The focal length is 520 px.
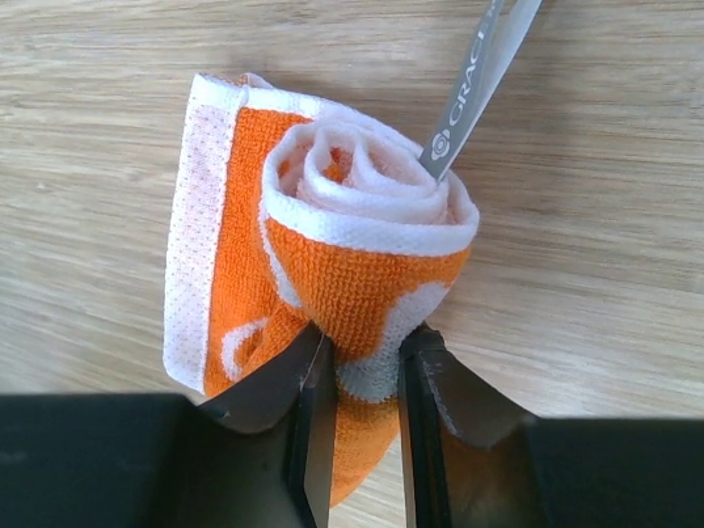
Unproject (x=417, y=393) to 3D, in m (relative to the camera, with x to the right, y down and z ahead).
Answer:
(0.012, 0.023, 0.090)

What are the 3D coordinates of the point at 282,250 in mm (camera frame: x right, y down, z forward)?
(-16, -3, 119)

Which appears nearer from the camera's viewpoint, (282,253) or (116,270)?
(282,253)

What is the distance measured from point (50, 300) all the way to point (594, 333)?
290 millimetres

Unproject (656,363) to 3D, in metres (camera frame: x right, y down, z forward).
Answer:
(0.089, 0.029, 0.145)

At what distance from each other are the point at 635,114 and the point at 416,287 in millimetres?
66

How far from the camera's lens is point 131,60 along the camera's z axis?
0.598 ft

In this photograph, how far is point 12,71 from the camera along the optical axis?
0.216 meters

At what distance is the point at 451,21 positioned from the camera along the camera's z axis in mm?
126

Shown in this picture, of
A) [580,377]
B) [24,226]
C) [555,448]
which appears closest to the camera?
[555,448]

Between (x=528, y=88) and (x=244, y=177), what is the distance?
0.086 meters

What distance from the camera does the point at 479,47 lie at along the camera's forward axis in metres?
0.123

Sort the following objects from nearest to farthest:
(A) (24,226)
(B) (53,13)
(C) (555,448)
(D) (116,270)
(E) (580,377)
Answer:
(C) (555,448), (E) (580,377), (B) (53,13), (D) (116,270), (A) (24,226)

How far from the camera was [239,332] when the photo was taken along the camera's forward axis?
184 mm

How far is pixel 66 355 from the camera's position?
33.0 cm

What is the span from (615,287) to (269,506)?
0.117 m

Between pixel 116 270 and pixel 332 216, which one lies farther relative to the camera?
pixel 116 270

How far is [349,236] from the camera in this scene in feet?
0.354

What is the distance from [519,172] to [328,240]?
6.1cm

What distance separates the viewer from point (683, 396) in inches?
5.73

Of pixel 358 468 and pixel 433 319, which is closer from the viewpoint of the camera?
pixel 358 468

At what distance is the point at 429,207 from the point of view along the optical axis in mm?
116
